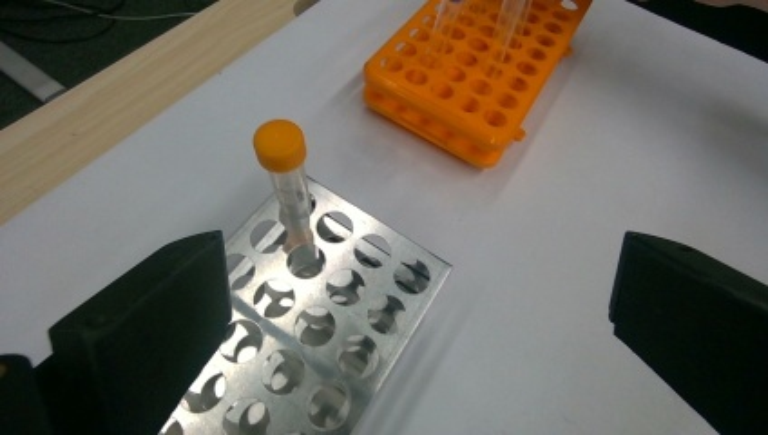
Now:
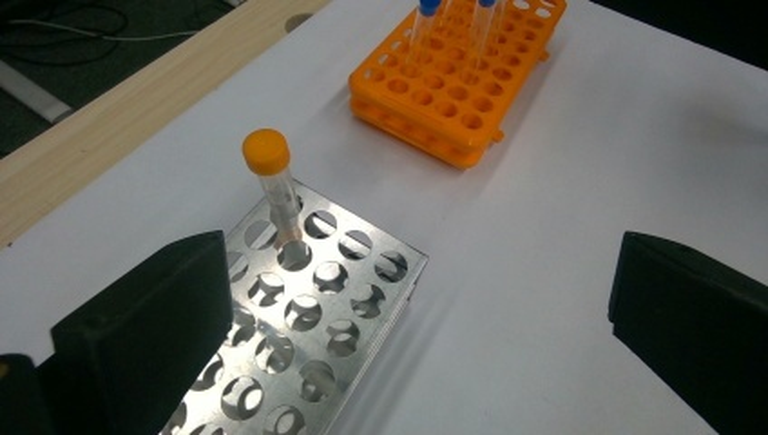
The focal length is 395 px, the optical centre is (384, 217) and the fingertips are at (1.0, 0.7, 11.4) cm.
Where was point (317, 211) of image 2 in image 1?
[331, 211]
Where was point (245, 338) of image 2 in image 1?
[249, 348]
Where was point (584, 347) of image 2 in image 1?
[605, 362]
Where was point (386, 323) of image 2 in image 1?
[406, 339]
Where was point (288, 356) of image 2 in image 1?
[297, 368]
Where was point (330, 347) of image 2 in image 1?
[341, 358]
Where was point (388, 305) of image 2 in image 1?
[408, 319]
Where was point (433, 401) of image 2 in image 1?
[447, 417]
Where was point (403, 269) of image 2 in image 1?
[423, 278]
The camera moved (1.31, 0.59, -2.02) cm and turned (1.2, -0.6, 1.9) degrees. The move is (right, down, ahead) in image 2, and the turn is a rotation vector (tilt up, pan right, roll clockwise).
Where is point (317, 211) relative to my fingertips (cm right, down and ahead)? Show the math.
Same point in image 1: (331, 211)
Lens distortion: small
Corrected for the turn = (331, 211) rotated by (-1.2, 0.6, -1.9) degrees = (335, 221)
Parallax in x = 335 − 317 = 18 px
Pixels from centre = 335 − 384 = -49 px
Depth = (focal length × move right − pixels from centre × move ahead) / parallax = (395 × 1.31 − (-49) × (-2.02)) / 18 = (517.45 − 98.98) / 18 = 418.47 / 18 = 23.2 cm
Right of the camera = (x − centre x) × depth / focal length = (317 − 384) × 23.2 / 395 = -3.9 cm
Down from the camera = (y − centre y) × depth / focal length = (211 − 217) × 23.2 / 395 = -0.4 cm
From the fingertips = (right, down, depth) − fingertips = (-3.9, -0.4, 23.2) − (1.0, 0.7, 11.4) = (-4.9, -1.1, 11.8) cm
Would closing now pinch that exact spot? no
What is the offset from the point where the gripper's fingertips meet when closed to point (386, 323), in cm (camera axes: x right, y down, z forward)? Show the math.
Same point in image 1: (406, 339)
Lens distortion: small
Corrected for the turn = (406, 339) rotated by (-1.2, 0.6, -1.9) degrees = (415, 347)
Parallax in x = 415 − 386 = 29 px
Pixels from centre = 415 − 384 = 31 px
Depth = (focal length × move right − pixels from centre × move ahead) / parallax = (395 × 1.31 − 31 × (-2.02)) / 29 = (517.45 − (-62.62)) / 29 = 580.07 / 29 = 20.0 cm
Right of the camera = (x − centre x) × depth / focal length = (386 − 384) × 20.0 / 395 = 0.1 cm
Down from the camera = (y − centre y) × depth / focal length = (323 − 217) × 20.0 / 395 = 5.4 cm
From the fingertips = (right, down, depth) − fingertips = (0.1, 5.4, 20.0) − (1.0, 0.7, 11.4) = (-0.9, 4.7, 8.6) cm
Would closing now pinch that exact spot? no
